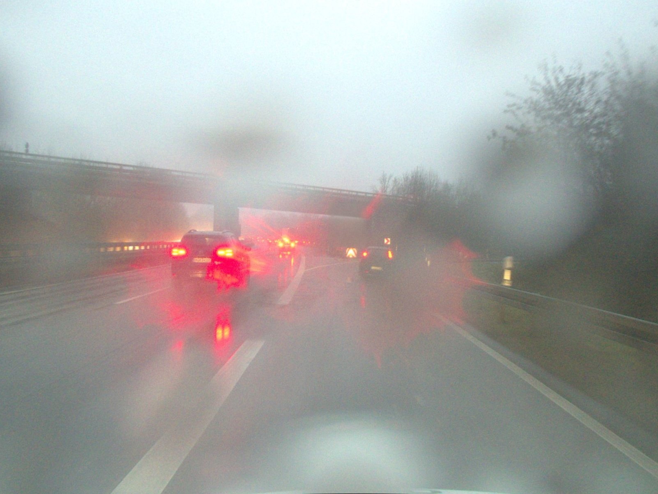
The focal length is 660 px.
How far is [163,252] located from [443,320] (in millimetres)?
7602

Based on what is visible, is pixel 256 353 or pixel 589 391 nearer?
pixel 589 391

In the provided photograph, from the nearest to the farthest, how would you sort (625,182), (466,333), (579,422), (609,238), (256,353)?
(579,422)
(256,353)
(466,333)
(609,238)
(625,182)

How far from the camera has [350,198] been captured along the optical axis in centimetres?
7513

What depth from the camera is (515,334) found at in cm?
1129

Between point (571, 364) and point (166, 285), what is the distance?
11.5 meters

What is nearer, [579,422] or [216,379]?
[579,422]

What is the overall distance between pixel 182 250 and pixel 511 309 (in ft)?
28.3

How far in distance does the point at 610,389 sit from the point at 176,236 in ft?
41.0

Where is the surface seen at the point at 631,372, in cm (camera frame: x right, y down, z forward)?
(354, 140, 767)

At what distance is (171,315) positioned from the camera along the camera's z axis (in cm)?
1724

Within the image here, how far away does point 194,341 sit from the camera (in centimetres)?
1726

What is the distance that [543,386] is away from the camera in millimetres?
7108

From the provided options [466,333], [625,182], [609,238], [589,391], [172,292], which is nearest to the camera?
[589,391]

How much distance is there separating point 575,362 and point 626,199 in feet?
59.7

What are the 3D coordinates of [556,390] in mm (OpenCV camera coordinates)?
(2391, 1436, 6918)

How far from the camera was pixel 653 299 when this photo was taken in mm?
19808

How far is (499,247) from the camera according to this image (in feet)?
41.8

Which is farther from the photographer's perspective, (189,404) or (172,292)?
(172,292)

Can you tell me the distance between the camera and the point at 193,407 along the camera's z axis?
6190 millimetres

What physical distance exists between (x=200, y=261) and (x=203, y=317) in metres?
1.37

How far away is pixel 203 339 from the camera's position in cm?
1725

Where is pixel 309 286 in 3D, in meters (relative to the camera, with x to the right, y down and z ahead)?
(-1.54, 2.92, 51.64)
